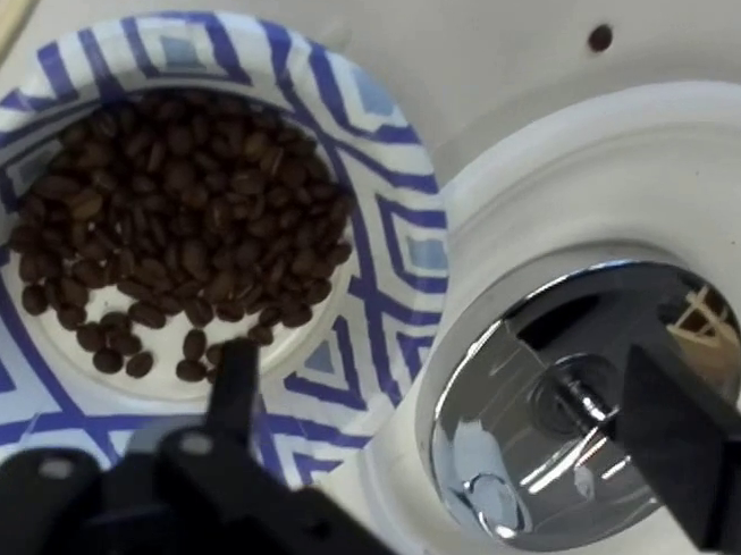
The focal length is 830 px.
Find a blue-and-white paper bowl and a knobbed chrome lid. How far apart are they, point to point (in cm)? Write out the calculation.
Blue-and-white paper bowl: at (19, 394), depth ≈ 24.3 cm
Knobbed chrome lid: at (538, 482), depth ≈ 32.9 cm
Difference across the image ≈ 18.3 cm
Depth difference = 32.9 − 24.3 = 8.6 cm
Distance = √(difference across the image² + depth difference²) = √(18.3² + 8.6²) = 20.2 cm
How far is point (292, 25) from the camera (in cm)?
24.1
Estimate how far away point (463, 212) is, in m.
0.27
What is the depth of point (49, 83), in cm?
19.5
